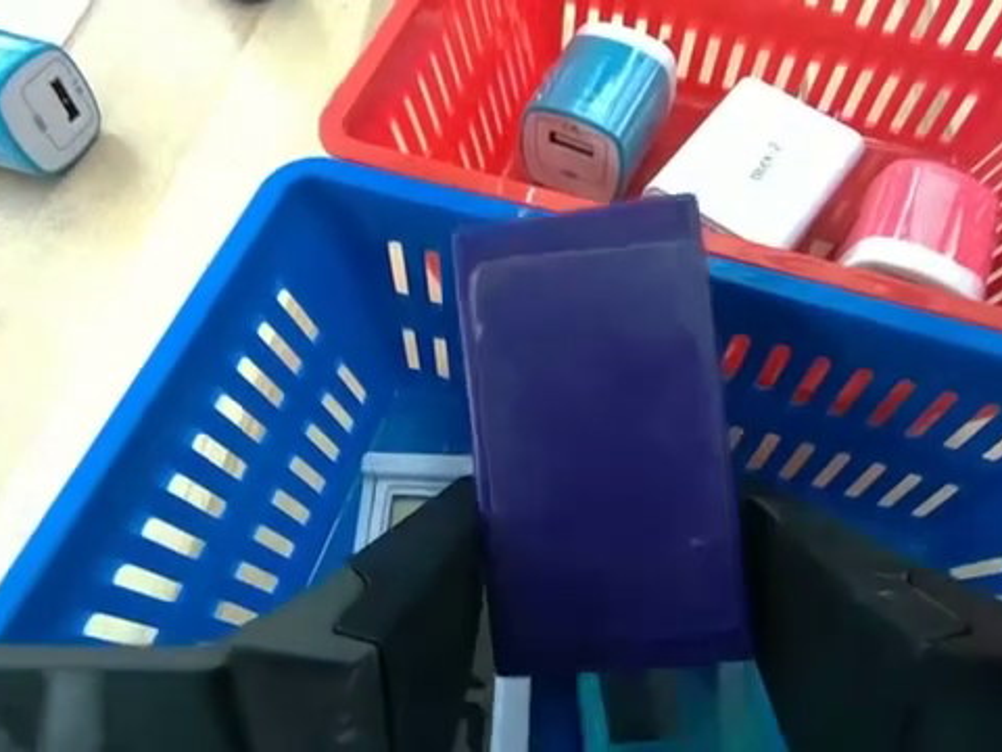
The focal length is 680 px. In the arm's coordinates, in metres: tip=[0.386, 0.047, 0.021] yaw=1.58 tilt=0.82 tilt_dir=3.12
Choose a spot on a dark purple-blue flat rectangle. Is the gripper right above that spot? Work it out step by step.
Dark purple-blue flat rectangle: pixel (602, 397)
Spot straight below the gripper: (611, 500)
Gap right in the picture ≈ -0.004 m
Gap up in the picture ≈ 0.005 m
Picture right, in the arm's axes = (cos(yaw), sin(yaw)) = (cos(1.58), sin(1.58)) = (-0.009, 1.000)
Picture up, in the arm's axes = (-sin(yaw), cos(yaw)) = (-1.000, -0.009)
Move = gap right · picture right + gap up · picture up = -0.004 · (-0.009, 1.000) + 0.005 · (-1.000, -0.009) = (-0.005, -0.004) m
New position = tip + move = (0.386, 0.047) + (-0.005, -0.004) = (0.381, 0.043) m
Distance to move = √((-0.005)² + (-0.004)²) = 0.006 m
Lined up (within 0.02 m)? 0.006 < 0.02, so yes
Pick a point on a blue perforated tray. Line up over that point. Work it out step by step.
Blue perforated tray: pixel (188, 460)
Spot straight below the gripper: (611, 500)
Gap right in the picture ≈ -0.064 m
Gap up in the picture ≈ 0.002 m
Picture right, in the arm's axes = (cos(yaw), sin(yaw)) = (cos(1.58), sin(1.58)) = (-0.009, 1.000)
Picture up, in the arm's axes = (-sin(yaw), cos(yaw)) = (-1.000, -0.009)
Move = gap right · picture right + gap up · picture up = -0.064 · (-0.009, 1.000) + 0.002 · (-1.000, -0.009) = (-0.001, -0.064) m
New position = tip + move = (0.386, 0.047) + (-0.001, -0.064) = (0.385, -0.017) m
Distance to move = √((-0.001)² + (-0.064)²) = 0.064 m
Lined up to begin with (within 0.02 m)? 0.064 ≥ 0.02, so no
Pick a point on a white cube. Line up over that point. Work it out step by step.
White cube: pixel (773, 170)
Spot straight below the gripper: (611, 500)
Gap right in the picture ≈ 0.042 m
Gap up in the picture ≈ 0.082 m
Picture right, in the arm's axes = (cos(yaw), sin(yaw)) = (cos(1.58), sin(1.58)) = (-0.009, 1.000)
Picture up, in the arm's axes = (-sin(yaw), cos(yaw)) = (-1.000, -0.009)
Move = gap right · picture right + gap up · picture up = 0.042 · (-0.009, 1.000) + 0.082 · (-1.000, -0.009) = (-0.082, 0.041) m
New position = tip + move = (0.386, 0.047) + (-0.082, 0.041) = (0.304, 0.088) m
Distance to move = √((-0.082)² + 0.041²) = 0.092 m
Lined up to begin with (within 0.02 m)? 0.092 ≥ 0.02, so no
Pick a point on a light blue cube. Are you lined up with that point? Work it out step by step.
Light blue cube: pixel (1, 95)
Spot straight below the gripper: (611, 500)
Gap right in the picture ≈ -0.142 m
Gap up in the picture ≈ 0.101 m
Picture right, in the arm's axes = (cos(yaw), sin(yaw)) = (cos(1.58), sin(1.58)) = (-0.009, 1.000)
Picture up, in the arm's axes = (-sin(yaw), cos(yaw)) = (-1.000, -0.009)
Move = gap right · picture right + gap up · picture up = -0.142 · (-0.009, 1.000) + 0.101 · (-1.000, -0.009) = (-0.100, -0.143) m
New position = tip + move = (0.386, 0.047) + (-0.100, -0.143) = (0.286, -0.096) m
Distance to move = √((-0.100)² + (-0.143)²) = 0.174 m
Lined up (within 0.02 m)? 0.174 ≥ 0.02, so no
